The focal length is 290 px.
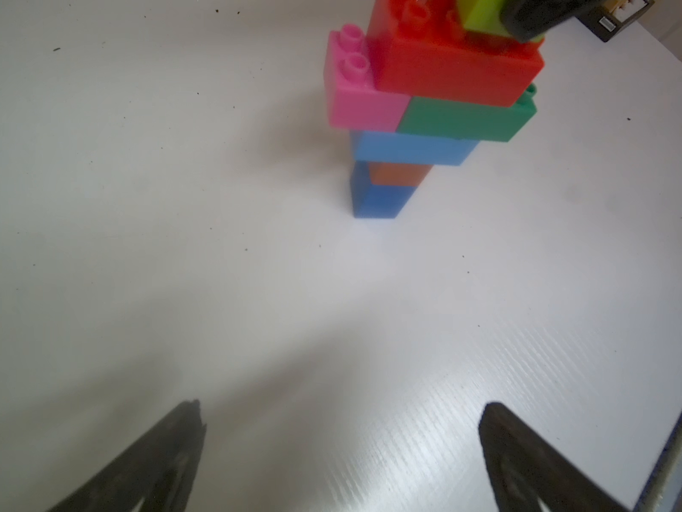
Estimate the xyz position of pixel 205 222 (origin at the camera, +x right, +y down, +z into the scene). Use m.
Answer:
(-0.082, -0.019, 0.174)

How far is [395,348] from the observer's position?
0.562 ft

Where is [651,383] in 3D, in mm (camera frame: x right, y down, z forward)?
(219, 84, 201)

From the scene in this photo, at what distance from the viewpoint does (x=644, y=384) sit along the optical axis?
19.9cm

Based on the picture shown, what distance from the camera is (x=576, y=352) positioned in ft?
0.65

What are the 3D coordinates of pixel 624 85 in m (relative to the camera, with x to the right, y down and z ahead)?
(0.336, -0.188, 0.335)

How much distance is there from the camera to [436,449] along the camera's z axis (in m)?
0.16

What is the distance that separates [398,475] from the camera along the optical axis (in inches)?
5.87

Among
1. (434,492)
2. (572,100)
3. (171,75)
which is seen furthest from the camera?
(572,100)

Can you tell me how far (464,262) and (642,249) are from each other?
7.01 inches

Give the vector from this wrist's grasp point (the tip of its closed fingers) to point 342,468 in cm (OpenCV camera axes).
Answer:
(0.0, 5.1, 4.9)

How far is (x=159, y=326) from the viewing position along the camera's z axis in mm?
150

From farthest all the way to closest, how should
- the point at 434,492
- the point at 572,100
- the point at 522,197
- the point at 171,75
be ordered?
1. the point at 572,100
2. the point at 522,197
3. the point at 171,75
4. the point at 434,492

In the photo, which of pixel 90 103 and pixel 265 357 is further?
pixel 90 103

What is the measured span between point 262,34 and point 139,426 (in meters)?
0.27

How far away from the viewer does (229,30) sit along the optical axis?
23.3 cm

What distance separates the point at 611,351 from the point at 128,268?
0.32m

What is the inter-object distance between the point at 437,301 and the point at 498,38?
0.438 feet

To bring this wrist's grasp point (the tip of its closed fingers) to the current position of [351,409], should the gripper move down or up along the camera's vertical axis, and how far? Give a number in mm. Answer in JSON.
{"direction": "down", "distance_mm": 28}

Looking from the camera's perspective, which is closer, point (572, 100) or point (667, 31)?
point (572, 100)

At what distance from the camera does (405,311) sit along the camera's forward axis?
0.593 ft

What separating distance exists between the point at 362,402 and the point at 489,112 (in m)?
0.15

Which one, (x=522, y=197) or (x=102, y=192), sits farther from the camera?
(x=522, y=197)

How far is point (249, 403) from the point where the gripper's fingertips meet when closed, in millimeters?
72

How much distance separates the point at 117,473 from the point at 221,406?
8.4 cm

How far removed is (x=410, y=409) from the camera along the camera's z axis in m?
0.16

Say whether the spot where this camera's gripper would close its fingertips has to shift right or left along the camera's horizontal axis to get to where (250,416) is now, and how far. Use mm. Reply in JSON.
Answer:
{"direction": "left", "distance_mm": 46}
